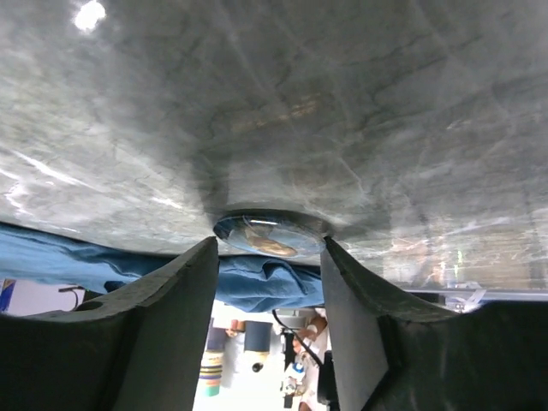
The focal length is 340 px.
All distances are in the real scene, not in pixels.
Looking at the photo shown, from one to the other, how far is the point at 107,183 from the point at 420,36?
90 millimetres

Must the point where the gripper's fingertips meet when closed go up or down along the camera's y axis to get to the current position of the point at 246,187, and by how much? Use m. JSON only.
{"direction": "up", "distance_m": 0.023}

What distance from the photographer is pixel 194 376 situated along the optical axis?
4.16 inches

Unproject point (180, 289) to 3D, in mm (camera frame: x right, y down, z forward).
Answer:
(-27, 24, 92)

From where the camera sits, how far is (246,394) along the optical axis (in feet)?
9.230

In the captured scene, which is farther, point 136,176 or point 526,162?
point 136,176

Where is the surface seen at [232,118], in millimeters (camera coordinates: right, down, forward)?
(-9, -15, 60)

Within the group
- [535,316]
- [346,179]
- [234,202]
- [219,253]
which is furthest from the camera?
[219,253]

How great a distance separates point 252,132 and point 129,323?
0.042 m

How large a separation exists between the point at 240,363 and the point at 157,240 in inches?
119.32

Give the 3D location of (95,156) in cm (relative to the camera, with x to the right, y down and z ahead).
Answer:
(-4.4, -1.1, 7.9)

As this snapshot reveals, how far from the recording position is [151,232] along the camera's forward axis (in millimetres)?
161

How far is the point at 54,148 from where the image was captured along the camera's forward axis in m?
0.077

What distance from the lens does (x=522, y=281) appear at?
237mm

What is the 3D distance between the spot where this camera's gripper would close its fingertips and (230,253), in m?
0.063

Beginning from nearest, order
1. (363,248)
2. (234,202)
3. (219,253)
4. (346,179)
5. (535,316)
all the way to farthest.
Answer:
(535,316) → (346,179) → (234,202) → (363,248) → (219,253)

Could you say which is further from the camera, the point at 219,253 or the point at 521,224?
the point at 219,253

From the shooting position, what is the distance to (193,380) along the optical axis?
105 millimetres

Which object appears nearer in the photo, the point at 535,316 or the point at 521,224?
the point at 535,316

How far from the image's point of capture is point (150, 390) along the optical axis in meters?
0.074

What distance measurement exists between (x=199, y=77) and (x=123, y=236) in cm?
15.0

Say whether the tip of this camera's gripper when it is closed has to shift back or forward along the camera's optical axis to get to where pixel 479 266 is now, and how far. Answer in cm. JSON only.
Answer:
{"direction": "forward", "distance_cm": 4.0}

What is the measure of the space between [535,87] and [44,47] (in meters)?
0.068

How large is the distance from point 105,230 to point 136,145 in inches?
4.36

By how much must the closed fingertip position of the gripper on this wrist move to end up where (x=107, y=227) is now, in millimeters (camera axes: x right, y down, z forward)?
(-76, -7, 8)

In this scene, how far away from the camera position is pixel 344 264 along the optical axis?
0.356 ft

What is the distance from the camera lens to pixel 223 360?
115.45 inches
